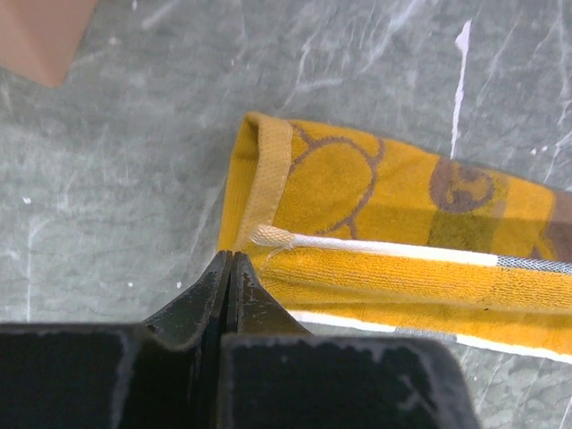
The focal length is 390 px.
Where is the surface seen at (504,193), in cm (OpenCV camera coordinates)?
(14.1, -1.4, 26.3)

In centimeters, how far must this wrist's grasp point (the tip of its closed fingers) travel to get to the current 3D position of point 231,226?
4.6

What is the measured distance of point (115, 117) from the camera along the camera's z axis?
0.175m

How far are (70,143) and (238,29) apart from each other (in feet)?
0.336

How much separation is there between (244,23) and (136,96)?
6.9cm

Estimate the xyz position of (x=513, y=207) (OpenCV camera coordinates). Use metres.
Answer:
(0.147, -0.004, 0.263)

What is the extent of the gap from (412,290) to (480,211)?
0.103 m

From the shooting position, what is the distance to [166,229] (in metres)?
0.184

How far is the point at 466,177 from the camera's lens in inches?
9.92

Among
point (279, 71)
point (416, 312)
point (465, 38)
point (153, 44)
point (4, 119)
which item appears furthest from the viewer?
point (465, 38)

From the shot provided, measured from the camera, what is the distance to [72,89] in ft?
0.551

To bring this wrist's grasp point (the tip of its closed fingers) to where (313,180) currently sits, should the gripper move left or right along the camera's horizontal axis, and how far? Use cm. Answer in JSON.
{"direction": "right", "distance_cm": 3.5}

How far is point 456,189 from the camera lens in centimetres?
24.8

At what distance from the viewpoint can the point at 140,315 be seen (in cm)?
17.9

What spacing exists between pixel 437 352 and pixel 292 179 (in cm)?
17.5

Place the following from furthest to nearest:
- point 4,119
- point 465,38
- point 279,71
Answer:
point 465,38 → point 279,71 → point 4,119

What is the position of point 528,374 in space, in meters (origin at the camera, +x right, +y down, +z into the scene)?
(0.165, 0.109, 0.277)

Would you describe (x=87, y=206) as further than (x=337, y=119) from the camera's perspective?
No

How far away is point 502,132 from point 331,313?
170 millimetres

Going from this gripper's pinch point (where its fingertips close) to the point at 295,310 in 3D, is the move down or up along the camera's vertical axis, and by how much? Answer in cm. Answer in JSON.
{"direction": "down", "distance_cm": 3.2}

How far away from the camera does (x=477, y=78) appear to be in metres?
0.261

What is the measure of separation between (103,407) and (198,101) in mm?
179

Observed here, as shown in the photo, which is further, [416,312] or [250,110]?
[416,312]

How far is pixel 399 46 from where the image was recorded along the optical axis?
237 mm

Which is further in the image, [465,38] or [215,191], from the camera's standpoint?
[465,38]

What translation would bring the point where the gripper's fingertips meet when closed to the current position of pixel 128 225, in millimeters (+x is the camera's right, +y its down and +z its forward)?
(-55, -13, 29)

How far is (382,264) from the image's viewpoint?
0.173m
